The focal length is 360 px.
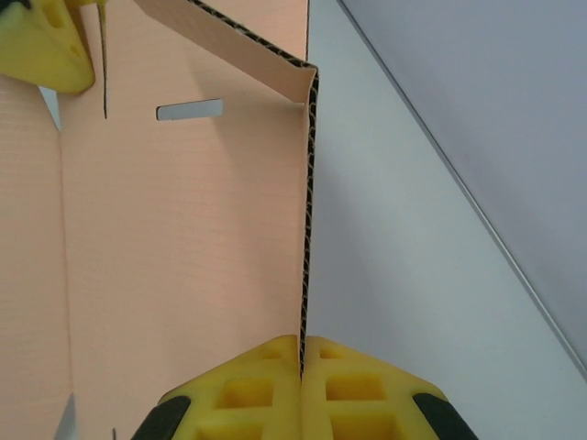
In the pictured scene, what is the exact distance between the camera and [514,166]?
1.507 ft

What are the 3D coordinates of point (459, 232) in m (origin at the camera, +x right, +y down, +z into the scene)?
(0.206, 0.017, 0.449)

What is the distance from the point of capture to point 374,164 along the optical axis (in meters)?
0.447

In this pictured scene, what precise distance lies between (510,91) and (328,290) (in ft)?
1.167

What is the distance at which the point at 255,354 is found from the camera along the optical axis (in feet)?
0.263

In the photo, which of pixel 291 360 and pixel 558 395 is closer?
pixel 291 360

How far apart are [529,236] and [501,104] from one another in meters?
0.175

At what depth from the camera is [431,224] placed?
0.434 meters

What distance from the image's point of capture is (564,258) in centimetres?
42.4

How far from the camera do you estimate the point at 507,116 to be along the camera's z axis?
459 mm

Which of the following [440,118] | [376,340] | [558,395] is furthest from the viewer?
[440,118]

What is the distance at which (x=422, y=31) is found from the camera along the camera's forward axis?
54.5cm

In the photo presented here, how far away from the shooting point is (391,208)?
16.47 inches

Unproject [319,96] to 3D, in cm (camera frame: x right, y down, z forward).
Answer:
(3.1, -16.1, 47.1)

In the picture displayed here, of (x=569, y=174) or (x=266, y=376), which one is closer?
(x=266, y=376)

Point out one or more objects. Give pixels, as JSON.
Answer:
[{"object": "upright panel", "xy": [183, 238]}]

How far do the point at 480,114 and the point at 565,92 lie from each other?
0.326 ft

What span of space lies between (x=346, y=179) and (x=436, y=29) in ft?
0.983
